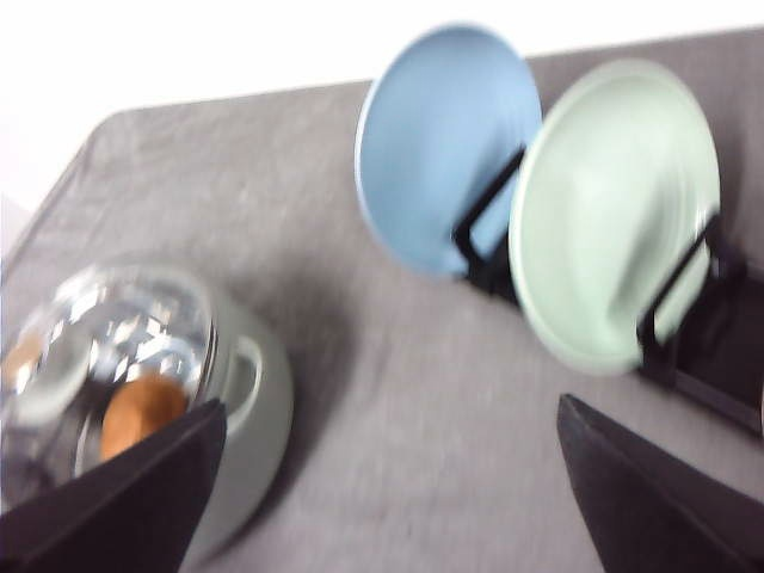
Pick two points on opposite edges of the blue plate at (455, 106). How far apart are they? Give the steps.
Actual span ≈ 18.9 cm
Edge pixels: (385, 244), (492, 35)
Span in the image = √((492 − 385)² + (244 − 35)²) = 235 px
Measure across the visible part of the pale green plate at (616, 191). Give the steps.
Actual span ≈ 19.8 cm
Edge pixels: (542, 338), (675, 78)
Span in the image = √((675 − 542)² + (338 − 78)²) = 292 px
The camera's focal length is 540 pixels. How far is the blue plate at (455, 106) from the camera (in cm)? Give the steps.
Distance from the camera = focal length × actual span / span in the image = 540 × 18.9 / 235 = 43.4 cm
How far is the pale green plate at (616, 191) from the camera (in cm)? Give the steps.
Distance from the camera = focal length × actual span / span in the image = 540 × 19.8 / 292 = 36.6 cm
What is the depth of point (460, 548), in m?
0.395
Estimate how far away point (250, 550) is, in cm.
45.5
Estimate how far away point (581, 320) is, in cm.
38.8
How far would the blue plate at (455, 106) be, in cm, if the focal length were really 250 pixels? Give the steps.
Distance from the camera = focal length × actual span / span in the image = 250 × 18.9 / 235 = 20.1 cm
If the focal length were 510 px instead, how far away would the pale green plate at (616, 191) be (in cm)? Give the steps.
Distance from the camera = focal length × actual span / span in the image = 510 × 19.8 / 292 = 34.6 cm
